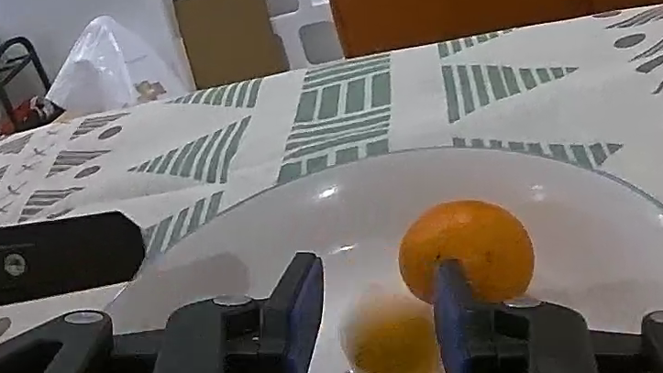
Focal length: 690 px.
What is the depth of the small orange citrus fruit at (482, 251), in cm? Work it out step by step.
True span: about 4.4 cm
Edge pixels: (399, 251), (533, 251)
Span in pixels = 533 - 399 = 134 px
Depth = focal length * true span / span in pixels = 690 * 4.4 / 134 = 22.7 cm
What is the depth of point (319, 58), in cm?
173.6
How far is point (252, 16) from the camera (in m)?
1.675
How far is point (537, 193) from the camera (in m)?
0.230
